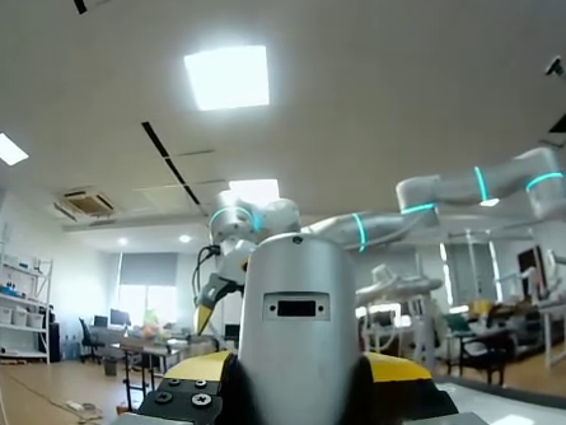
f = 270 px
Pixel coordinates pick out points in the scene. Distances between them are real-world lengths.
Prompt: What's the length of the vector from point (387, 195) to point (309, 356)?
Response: about 3.81 m

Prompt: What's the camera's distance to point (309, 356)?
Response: about 0.08 m

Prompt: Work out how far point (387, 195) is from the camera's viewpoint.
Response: about 3.59 m

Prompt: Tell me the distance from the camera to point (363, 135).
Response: about 2.53 m

